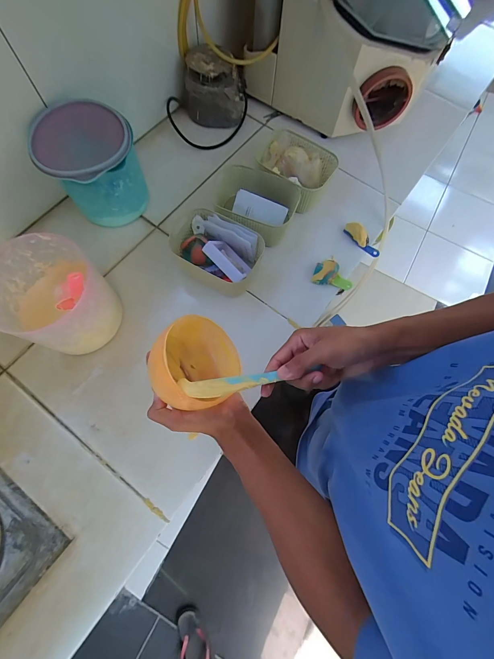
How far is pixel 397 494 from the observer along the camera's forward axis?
0.236m

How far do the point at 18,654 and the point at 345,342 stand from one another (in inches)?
23.93

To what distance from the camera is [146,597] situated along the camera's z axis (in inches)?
42.77

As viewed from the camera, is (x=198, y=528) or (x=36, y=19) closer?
(x=36, y=19)

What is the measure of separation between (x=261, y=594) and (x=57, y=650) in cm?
104.6

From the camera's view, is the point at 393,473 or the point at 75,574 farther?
the point at 75,574

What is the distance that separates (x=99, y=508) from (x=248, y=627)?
1.102 m

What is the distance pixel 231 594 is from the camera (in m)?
1.141

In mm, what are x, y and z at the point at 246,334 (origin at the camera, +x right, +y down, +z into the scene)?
(-1, 13, 705)

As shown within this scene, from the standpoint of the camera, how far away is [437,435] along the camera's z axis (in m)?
0.238

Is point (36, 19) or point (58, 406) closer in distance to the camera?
point (58, 406)

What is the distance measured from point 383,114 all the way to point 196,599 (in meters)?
1.657

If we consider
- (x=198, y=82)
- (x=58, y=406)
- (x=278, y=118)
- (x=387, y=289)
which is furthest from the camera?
(x=387, y=289)

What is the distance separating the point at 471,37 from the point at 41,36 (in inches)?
50.70

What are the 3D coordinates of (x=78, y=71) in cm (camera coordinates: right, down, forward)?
(-46.0, -70.5, 78.7)

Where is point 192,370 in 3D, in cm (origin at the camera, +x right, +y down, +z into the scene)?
(-7.7, 5.8, 40.7)

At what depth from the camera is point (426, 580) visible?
0.186 metres

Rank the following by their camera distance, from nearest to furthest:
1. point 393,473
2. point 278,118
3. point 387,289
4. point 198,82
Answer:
1. point 393,473
2. point 198,82
3. point 278,118
4. point 387,289

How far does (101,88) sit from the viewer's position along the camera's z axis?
2.723 feet

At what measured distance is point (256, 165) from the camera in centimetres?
58.5

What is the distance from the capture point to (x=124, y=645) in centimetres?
103.1

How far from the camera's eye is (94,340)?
1.650 ft

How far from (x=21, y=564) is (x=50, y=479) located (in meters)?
0.119
